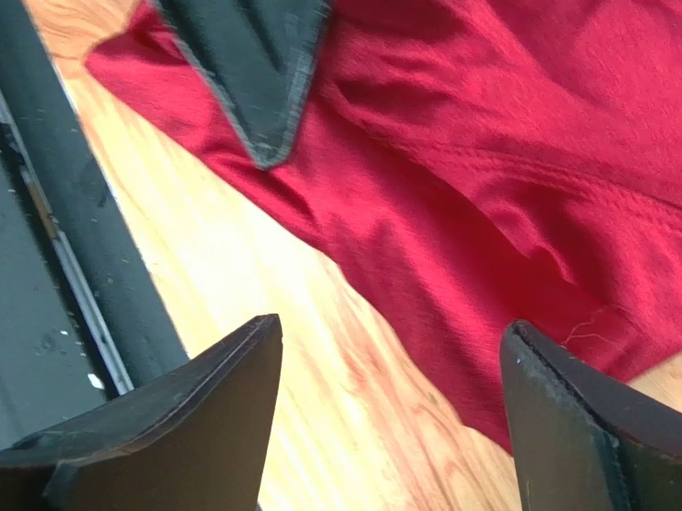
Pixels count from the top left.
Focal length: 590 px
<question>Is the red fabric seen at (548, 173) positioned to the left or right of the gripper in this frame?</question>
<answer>Right</answer>
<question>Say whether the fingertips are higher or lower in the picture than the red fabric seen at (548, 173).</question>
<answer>Lower</answer>
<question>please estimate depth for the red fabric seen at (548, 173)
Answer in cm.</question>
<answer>22.0 cm</answer>
